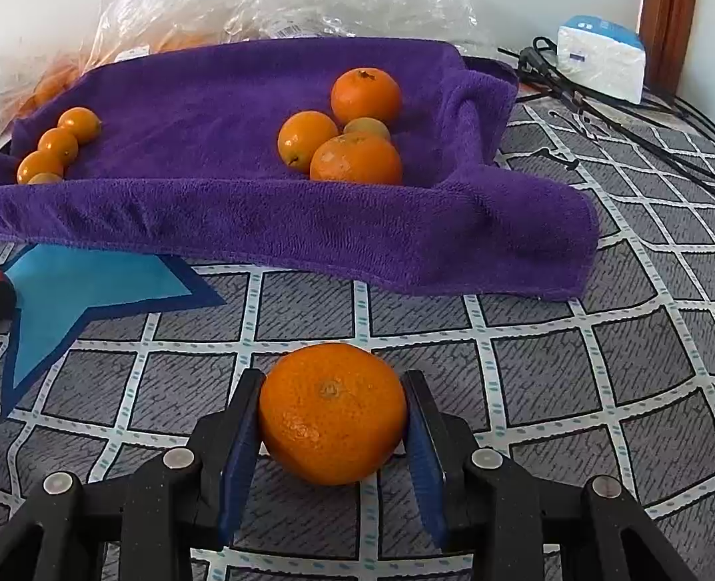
<question>Going by depth from the camera, is the point at 657,89 the nearer one relative to the point at 271,95? Reply YES or NO.</question>
<answer>NO.</answer>
<question>Say how far the point at 585,40 is from the point at 271,95. I need it in inches.</question>
<answer>11.2 inches or so.</answer>
<question>Let me know the depth of the point at 513,41. I need it in inches.</question>
<answer>16.1 inches or so.</answer>
<question>what's the real distance the point at 513,41 to the point at 600,427
I need it in inches.</question>
<answer>About 18.5 inches apart.</answer>
